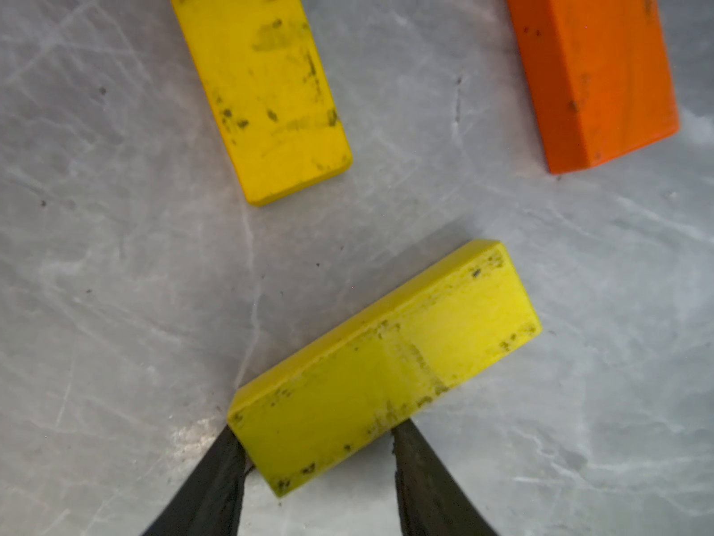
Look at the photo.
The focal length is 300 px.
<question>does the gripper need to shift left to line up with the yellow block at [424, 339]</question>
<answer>no</answer>
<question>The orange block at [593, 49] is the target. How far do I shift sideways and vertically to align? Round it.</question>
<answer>0.07 meters to the right, 0.10 meters up</answer>
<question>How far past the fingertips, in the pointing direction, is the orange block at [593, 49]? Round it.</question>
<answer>0.03 meters</answer>
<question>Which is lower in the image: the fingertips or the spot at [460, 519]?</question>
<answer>the spot at [460, 519]</answer>
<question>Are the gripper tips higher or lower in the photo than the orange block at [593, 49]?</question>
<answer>lower</answer>
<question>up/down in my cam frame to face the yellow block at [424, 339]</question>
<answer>up</answer>
